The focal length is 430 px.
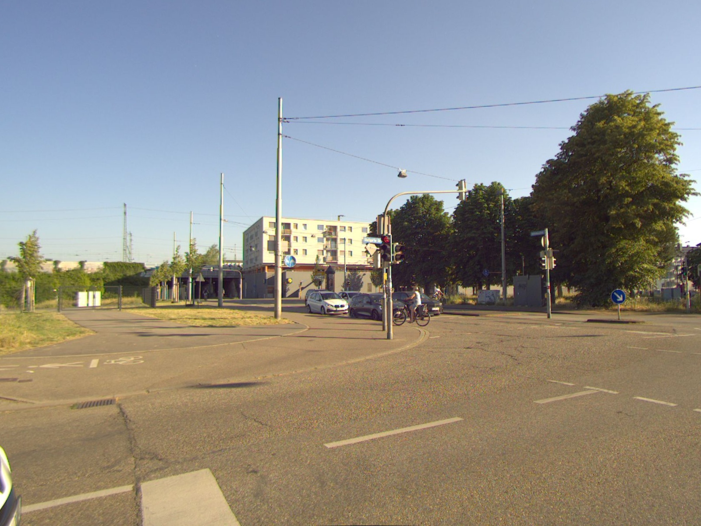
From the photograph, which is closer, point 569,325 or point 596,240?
point 569,325

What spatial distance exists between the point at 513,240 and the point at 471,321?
34.7m

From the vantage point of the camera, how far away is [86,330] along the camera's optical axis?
1526 centimetres

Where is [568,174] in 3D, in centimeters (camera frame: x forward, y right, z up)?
(3406, 1761, 683)

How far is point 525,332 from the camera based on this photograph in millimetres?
13232

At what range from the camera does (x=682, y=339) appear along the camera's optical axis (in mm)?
10259

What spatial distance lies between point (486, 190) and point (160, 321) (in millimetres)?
40358

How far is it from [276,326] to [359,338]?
14.6 ft

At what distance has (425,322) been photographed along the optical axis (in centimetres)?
1816

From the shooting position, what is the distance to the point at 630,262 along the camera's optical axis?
30.5 meters

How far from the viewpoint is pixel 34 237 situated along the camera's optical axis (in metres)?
31.7

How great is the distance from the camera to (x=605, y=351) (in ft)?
29.8

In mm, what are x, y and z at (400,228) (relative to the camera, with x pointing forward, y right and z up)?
(55348, 6534, 4255)

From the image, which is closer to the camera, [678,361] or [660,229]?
[678,361]

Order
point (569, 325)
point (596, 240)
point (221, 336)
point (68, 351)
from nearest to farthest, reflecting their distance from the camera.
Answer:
point (68, 351)
point (221, 336)
point (569, 325)
point (596, 240)

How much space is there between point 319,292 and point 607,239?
21529mm

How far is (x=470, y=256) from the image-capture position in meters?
50.5

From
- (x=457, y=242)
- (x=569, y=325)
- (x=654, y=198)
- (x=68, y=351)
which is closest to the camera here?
(x=68, y=351)

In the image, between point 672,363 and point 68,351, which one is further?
point 68,351

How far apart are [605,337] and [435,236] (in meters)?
44.6

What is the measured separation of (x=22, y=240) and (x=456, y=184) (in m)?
30.6

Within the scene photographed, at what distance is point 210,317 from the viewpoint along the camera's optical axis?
2073 cm

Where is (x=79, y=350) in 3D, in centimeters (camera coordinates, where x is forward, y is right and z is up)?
(1085, -659, -206)
